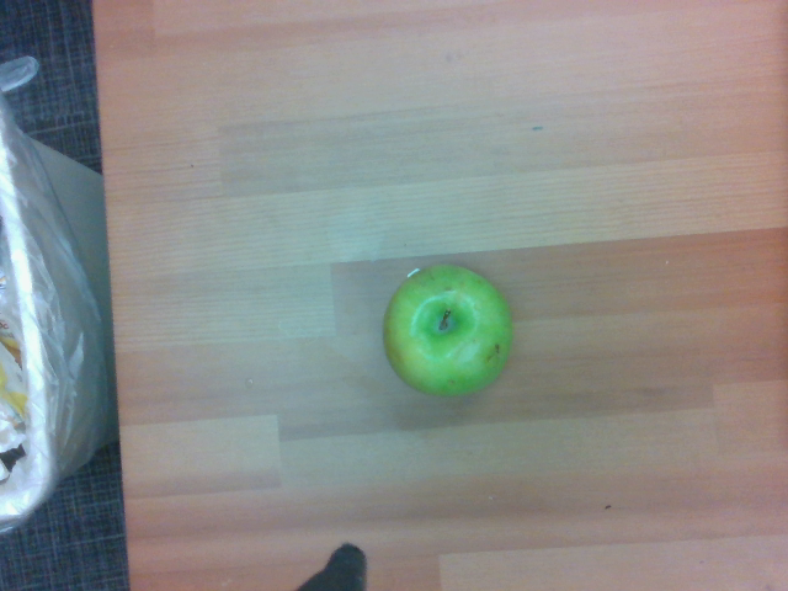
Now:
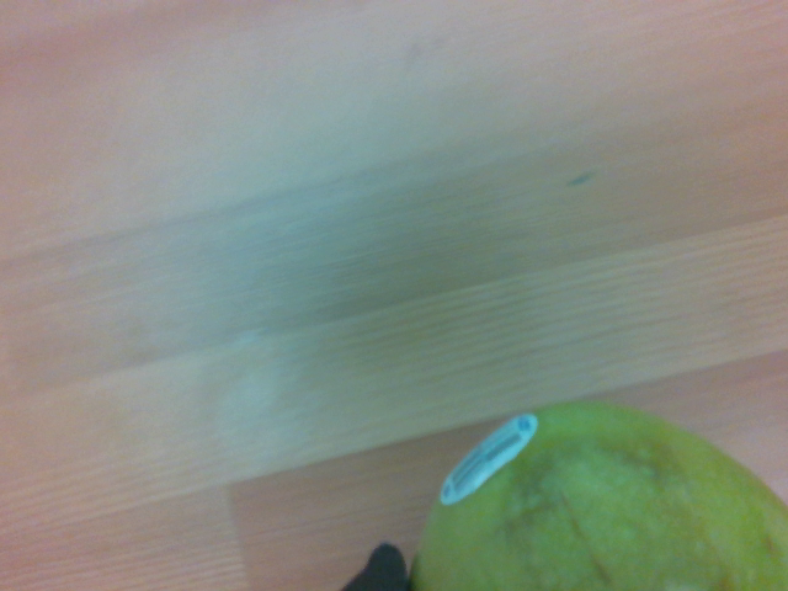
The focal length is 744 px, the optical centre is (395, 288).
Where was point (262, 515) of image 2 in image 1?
[343, 284]
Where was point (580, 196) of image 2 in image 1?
[535, 137]
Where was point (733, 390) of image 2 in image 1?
[605, 255]
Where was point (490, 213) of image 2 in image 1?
[488, 139]
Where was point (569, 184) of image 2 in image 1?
[530, 129]
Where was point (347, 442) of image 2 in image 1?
[395, 251]
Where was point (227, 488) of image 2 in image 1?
[327, 266]
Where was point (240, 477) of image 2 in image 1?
[335, 261]
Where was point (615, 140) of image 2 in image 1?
[556, 111]
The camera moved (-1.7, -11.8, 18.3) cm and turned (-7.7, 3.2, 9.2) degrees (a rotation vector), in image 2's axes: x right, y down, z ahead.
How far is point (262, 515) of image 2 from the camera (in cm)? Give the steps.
Match in image 1: (343, 284)
Lens distortion: small
Corrected for the turn = (343, 284) rotated by (7.7, -3.2, -9.2) degrees = (292, 195)
Parallax in y = 195 − 515 = -320 px
Pixels from centre = 195 − 288 = -93 px
Depth = (focal length × move down − pixels from centre × move ahead) ÷ parallax = (744 × (-11.8) − (-93) × 18.3) ÷ (-320) = (-8779.2 − (-1701.9)) ÷ (-320) = -7077.3 ÷ (-320) = 22.1 cm
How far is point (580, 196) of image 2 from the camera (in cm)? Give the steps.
Match in image 1: (535, 137)
Lens distortion: small
Corrected for the turn = (535, 137) rotated by (7.7, -3.2, -9.2) degrees = (462, 13)
Parallax in y = 13 − 196 = -183 px
Pixels from centre = 13 − 288 = -275 px
Depth = (focal length × move down − pixels from centre × move ahead) ÷ parallax = (744 × (-11.8) − (-275) × 18.3) ÷ (-183) = (-8779.2 − (-5032.5)) ÷ (-183) = -3746.7 ÷ (-183) = 20.5 cm
